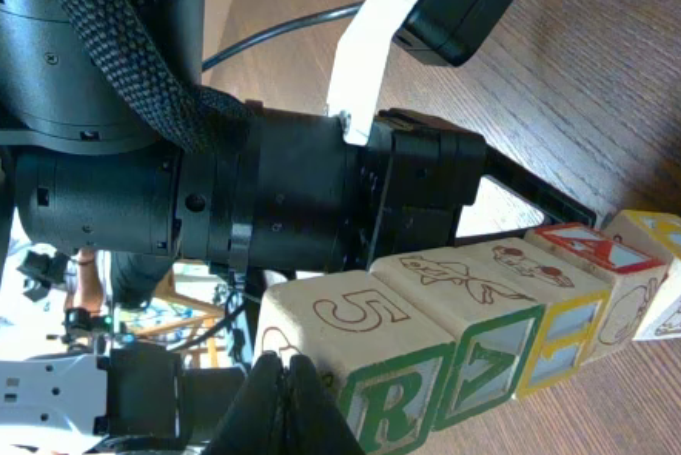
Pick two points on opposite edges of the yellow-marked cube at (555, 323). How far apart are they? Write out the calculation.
Real size: about 3.8 cm
Edges: (523, 241), (574, 372)
Size in the image = sqrt((574 - 523)^2 + (372 - 241)^2) = 141 px
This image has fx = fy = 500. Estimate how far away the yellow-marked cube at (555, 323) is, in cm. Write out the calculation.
Distance = focal length * real size / size in the image = 500 * 3.8 / 141 = 13.5 cm
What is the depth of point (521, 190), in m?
0.18
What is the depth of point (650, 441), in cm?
17.3
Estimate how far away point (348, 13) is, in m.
0.18
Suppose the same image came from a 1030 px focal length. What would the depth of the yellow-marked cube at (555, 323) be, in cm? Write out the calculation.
Distance = focal length * real size / size in the image = 1030 * 3.8 / 141 = 27.8 cm
